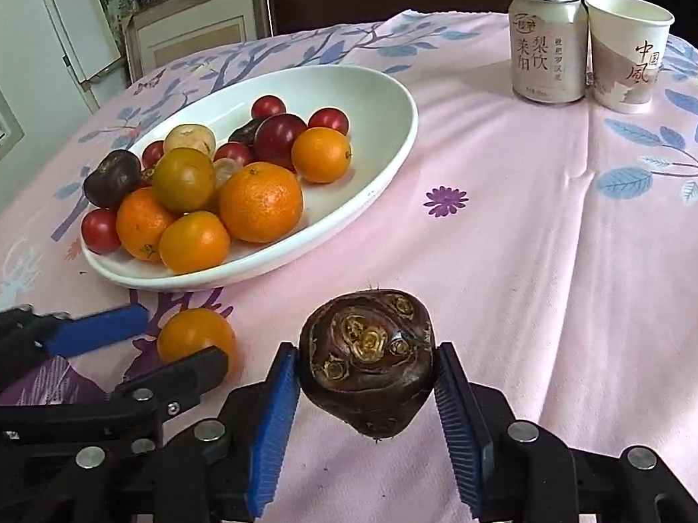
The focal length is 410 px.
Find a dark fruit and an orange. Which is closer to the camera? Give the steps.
Dark fruit: at (367, 372), depth ~ 10.7 cm
Orange: at (259, 203), depth ~ 20.8 cm
Comparison: 10.7 < 20.8
Answer: dark fruit
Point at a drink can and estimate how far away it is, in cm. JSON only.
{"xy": [549, 16], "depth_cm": 24.1}
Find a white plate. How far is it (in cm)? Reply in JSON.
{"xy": [382, 113], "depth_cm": 28.5}
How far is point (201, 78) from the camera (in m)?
0.494
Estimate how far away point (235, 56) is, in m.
0.517
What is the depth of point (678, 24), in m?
0.643
